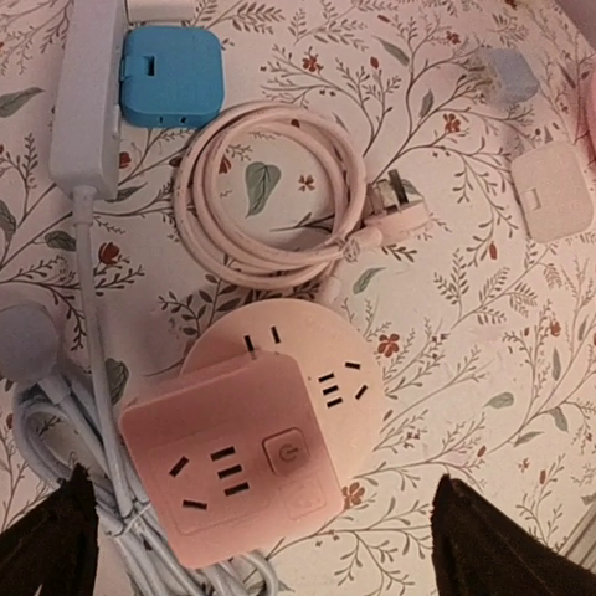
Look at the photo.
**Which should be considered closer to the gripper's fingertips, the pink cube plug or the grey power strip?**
The pink cube plug.

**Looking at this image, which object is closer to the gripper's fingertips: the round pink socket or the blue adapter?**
The round pink socket.

